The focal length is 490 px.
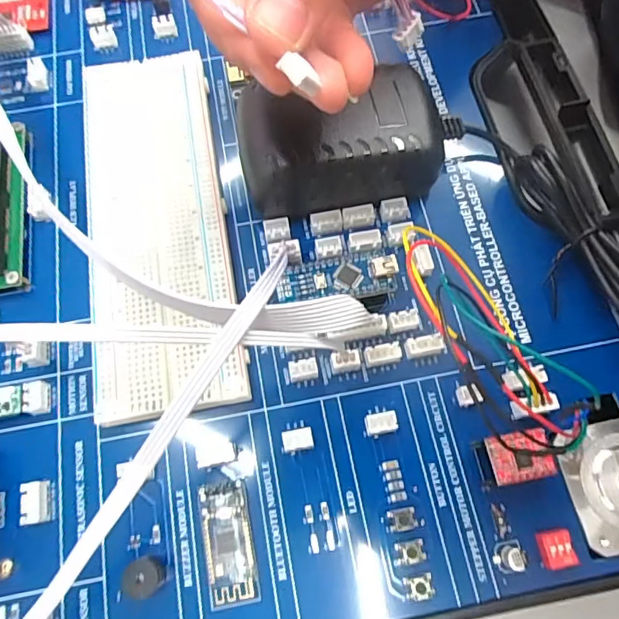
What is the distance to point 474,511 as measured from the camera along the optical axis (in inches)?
6.69

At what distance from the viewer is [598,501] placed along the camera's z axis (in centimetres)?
16.8

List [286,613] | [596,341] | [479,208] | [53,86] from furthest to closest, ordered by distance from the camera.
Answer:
[53,86] → [479,208] → [596,341] → [286,613]

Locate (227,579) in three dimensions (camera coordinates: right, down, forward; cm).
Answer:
(-2.7, 8.8, 15.9)

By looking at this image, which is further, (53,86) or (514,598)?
(53,86)

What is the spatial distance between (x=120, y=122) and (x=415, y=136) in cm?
13.2

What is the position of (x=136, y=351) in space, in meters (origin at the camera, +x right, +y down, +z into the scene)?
(-0.064, 0.016, 0.181)

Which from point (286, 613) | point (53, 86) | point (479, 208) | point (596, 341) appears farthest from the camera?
point (53, 86)

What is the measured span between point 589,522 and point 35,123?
0.28m

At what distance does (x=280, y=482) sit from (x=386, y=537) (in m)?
0.04

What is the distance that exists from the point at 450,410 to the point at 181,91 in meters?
0.18

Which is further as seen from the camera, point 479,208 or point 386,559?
point 479,208

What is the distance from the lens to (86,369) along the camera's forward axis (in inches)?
7.35

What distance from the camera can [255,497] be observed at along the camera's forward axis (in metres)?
0.17

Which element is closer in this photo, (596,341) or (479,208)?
(596,341)

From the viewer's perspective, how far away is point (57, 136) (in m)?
0.23

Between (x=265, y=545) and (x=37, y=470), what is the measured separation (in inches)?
3.35

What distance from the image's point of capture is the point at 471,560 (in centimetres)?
16.5

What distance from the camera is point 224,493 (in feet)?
0.55

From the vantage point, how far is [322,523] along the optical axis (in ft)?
0.55

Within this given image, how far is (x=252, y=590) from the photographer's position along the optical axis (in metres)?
0.16

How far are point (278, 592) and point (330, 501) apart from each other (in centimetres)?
3.3

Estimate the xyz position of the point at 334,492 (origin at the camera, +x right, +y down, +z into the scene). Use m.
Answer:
(0.009, 0.064, 0.172)
